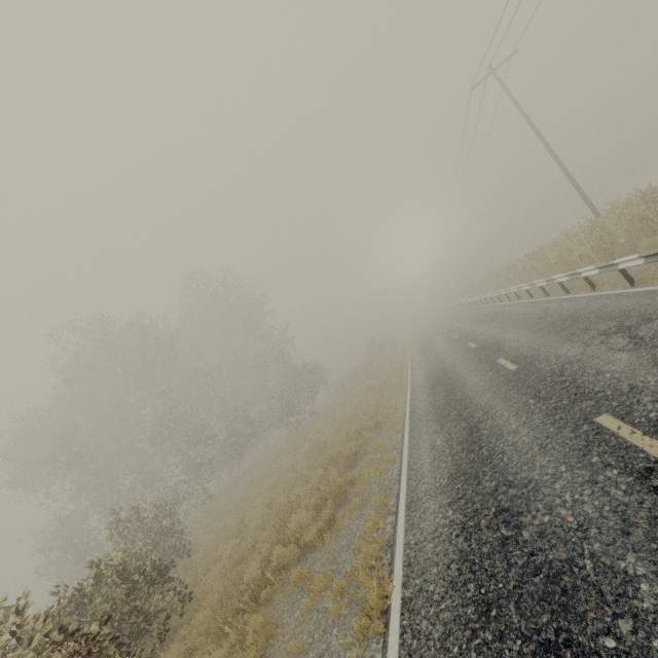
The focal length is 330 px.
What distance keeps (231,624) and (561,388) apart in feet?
26.8

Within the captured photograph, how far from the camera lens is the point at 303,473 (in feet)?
47.8

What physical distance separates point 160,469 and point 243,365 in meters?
11.0

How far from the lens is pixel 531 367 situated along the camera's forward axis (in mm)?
8133

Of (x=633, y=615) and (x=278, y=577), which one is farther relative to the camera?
(x=278, y=577)

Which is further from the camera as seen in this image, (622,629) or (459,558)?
(459,558)

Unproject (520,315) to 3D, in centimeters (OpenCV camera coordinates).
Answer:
(840, -61, 1441)

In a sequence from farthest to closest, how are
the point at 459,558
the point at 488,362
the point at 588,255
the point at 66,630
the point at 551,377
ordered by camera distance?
the point at 588,255 > the point at 488,362 > the point at 551,377 > the point at 66,630 > the point at 459,558

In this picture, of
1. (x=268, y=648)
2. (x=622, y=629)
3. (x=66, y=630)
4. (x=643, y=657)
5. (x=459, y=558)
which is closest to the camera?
(x=643, y=657)

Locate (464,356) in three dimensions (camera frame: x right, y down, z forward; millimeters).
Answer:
(5821, 1173, 14164)

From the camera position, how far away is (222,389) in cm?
2975

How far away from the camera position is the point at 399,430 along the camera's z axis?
1122cm

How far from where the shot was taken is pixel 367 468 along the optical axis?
10328mm

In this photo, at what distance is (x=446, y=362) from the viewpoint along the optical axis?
50.7ft

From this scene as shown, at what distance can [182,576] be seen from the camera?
12273mm

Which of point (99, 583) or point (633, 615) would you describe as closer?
point (633, 615)

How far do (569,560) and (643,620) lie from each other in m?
0.77

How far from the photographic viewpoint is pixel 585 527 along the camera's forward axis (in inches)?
133

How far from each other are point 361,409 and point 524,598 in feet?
57.3

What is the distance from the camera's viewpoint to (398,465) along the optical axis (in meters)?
8.81

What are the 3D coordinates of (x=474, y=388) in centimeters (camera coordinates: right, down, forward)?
(423, 172, 957)
